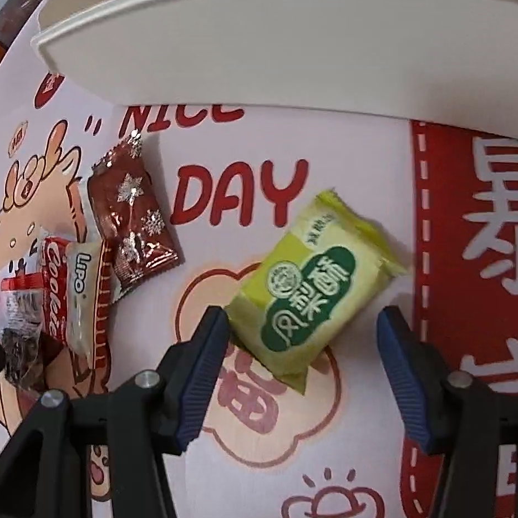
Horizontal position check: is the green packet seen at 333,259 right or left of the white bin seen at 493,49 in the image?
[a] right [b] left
b
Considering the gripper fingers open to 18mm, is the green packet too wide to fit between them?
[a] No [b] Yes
b
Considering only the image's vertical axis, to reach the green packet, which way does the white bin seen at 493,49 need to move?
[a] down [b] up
a
